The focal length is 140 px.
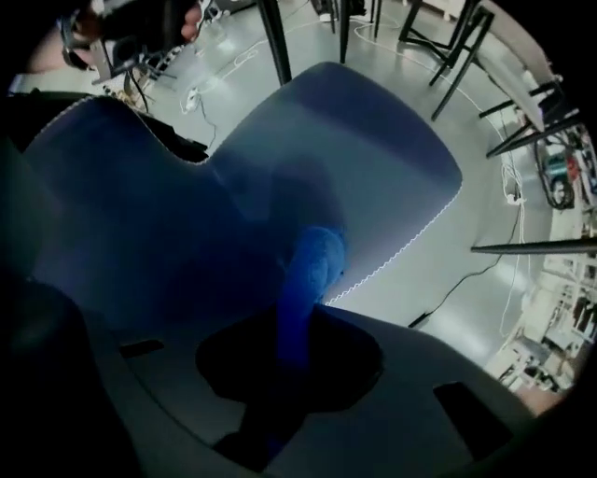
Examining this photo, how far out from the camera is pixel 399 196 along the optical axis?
0.182 meters

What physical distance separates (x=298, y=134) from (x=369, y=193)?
0.151 meters

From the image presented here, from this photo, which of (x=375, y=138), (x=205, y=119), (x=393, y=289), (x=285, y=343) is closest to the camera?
(x=285, y=343)

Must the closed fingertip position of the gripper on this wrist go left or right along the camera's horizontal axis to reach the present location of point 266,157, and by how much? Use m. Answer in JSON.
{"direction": "left", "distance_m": 0.045}

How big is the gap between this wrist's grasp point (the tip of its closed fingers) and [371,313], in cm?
73.8

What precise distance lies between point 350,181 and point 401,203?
3.40 inches

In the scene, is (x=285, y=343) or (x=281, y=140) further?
(x=281, y=140)

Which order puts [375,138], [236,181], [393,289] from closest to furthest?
1. [375,138]
2. [236,181]
3. [393,289]

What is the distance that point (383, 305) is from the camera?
60.5 cm

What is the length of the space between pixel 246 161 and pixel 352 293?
69.1cm

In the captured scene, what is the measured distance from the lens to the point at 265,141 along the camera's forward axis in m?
0.221

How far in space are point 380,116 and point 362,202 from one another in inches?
6.21

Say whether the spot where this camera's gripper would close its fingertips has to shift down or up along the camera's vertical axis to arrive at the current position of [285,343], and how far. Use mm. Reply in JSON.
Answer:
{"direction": "down", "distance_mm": 32}

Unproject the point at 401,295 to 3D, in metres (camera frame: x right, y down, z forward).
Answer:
(0.528, 0.303, 0.580)

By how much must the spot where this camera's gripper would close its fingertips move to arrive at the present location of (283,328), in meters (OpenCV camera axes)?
(-0.003, 0.018, -0.010)

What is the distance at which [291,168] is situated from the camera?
0.704ft

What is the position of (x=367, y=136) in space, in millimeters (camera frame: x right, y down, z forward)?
(113, -156, 183)

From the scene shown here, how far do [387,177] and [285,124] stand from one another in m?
0.192

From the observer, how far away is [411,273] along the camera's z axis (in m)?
0.560

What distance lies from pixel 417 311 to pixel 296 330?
86.4 cm

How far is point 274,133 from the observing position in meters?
0.216

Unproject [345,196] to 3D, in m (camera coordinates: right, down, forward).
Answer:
(0.073, -0.058, 0.200)

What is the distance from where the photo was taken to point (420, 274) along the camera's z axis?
0.549m

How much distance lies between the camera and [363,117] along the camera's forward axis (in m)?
0.180

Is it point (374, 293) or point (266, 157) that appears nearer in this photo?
point (266, 157)

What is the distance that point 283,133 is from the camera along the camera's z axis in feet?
0.699

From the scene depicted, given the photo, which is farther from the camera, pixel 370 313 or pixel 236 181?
pixel 370 313
